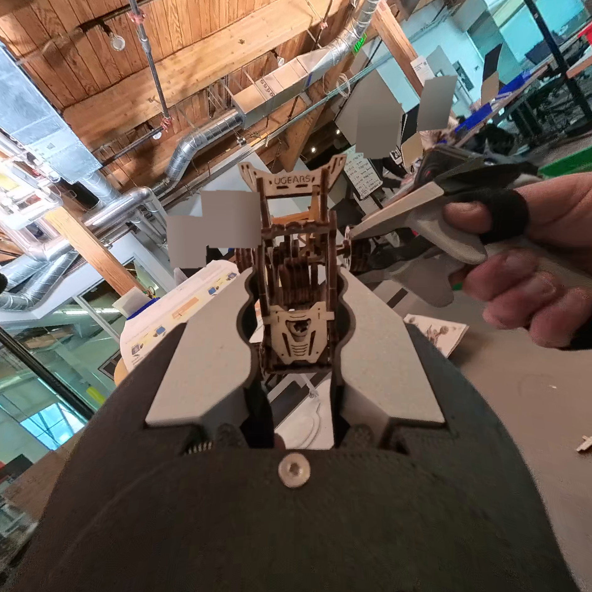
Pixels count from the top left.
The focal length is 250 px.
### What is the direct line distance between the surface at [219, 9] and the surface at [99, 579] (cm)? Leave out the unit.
423.4

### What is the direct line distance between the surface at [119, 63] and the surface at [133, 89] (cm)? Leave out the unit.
21.2

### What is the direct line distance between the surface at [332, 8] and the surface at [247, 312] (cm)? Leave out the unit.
508.9

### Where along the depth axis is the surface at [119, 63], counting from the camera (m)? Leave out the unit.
2.503

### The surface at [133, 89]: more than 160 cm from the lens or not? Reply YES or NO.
YES

